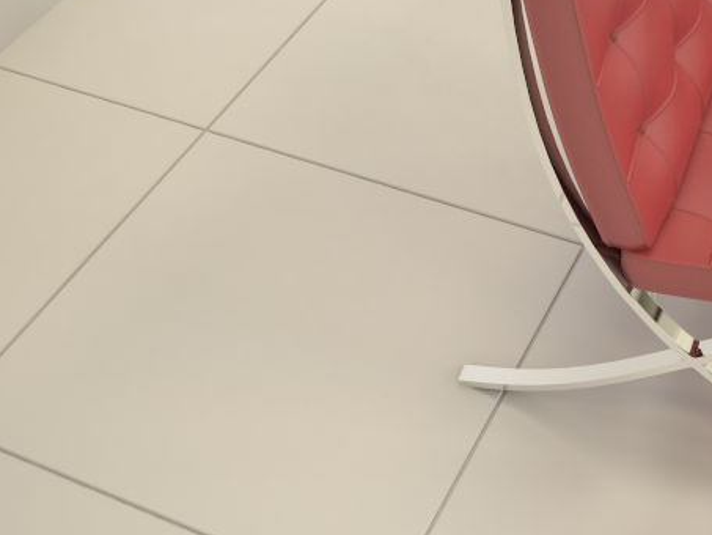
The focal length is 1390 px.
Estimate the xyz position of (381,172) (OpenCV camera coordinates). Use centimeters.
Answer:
(4, -16, 232)

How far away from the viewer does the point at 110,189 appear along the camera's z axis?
2.33 meters

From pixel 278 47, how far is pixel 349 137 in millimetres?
302

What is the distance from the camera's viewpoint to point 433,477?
1882mm

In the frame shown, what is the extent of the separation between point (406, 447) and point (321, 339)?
24cm

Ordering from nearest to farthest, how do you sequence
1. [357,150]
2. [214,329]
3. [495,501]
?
[495,501]
[214,329]
[357,150]

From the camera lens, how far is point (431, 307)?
82.6 inches

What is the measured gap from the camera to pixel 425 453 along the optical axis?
1.91m

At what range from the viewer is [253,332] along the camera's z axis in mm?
2084

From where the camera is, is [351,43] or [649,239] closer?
[649,239]

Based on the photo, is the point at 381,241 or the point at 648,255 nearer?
the point at 648,255

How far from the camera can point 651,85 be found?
5.45 feet

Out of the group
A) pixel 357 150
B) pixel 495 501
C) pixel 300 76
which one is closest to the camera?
pixel 495 501

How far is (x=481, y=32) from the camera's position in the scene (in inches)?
102

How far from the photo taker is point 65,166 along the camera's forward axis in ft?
7.80

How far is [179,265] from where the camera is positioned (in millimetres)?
2192

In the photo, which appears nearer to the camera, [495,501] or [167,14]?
[495,501]

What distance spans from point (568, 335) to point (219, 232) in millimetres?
587

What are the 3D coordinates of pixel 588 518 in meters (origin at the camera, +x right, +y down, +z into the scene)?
(0.30, 0.32, 1.82)

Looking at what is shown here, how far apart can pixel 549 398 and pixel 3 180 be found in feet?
3.29

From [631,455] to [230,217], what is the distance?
0.76 m

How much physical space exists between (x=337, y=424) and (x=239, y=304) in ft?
0.92

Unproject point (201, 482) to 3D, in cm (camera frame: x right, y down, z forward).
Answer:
(-20, 28, 190)
